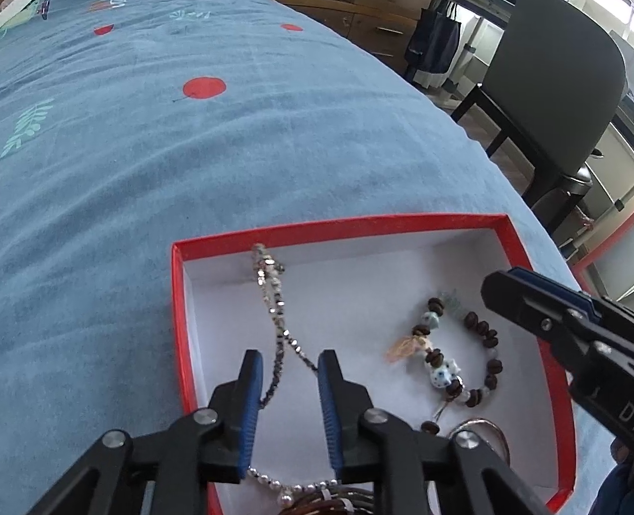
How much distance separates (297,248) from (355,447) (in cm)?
10.0

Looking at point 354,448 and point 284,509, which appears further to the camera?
point 284,509

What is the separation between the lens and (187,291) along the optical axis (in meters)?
0.132

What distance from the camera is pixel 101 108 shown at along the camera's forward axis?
21.4 cm

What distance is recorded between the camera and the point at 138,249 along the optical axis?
153 mm

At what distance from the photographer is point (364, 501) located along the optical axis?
108 mm

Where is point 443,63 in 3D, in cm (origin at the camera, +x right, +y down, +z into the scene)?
(66.5, -100.0, 123.9)

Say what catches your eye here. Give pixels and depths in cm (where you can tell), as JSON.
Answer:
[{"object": "silver chain", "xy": [275, 302]}, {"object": "red box", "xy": [345, 228], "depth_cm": 14.7}]

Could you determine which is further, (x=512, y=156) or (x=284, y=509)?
(x=512, y=156)

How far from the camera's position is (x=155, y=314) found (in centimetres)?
13.7

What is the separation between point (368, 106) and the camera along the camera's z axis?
0.284m

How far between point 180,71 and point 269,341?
30.5cm

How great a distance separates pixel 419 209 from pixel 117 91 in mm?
311

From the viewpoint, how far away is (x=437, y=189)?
234 millimetres

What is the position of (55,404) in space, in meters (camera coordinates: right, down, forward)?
(-0.128, 0.071, 0.095)

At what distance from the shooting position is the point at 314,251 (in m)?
0.157

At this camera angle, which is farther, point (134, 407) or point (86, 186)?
point (86, 186)

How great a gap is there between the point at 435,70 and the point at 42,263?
1.685 meters
